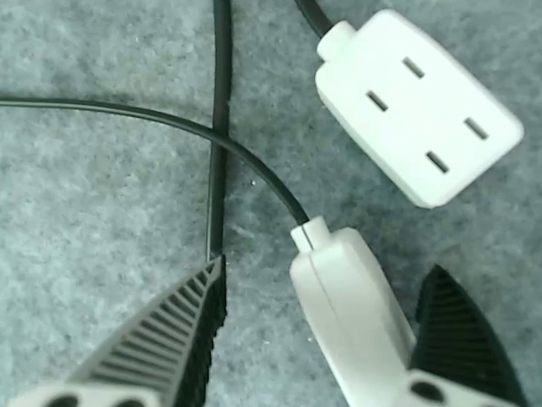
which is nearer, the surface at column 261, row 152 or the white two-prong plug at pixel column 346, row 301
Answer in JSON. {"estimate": "white two-prong plug at pixel column 346, row 301"}
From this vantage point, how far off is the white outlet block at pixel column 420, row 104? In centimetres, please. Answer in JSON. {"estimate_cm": 9.9}
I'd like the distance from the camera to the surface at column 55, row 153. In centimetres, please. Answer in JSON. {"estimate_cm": 14.0}
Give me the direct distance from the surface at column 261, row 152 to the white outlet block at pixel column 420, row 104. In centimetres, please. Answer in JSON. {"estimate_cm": 5.1}
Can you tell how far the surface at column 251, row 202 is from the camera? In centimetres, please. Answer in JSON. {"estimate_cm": 13.1}
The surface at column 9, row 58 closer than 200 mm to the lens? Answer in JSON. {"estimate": true}
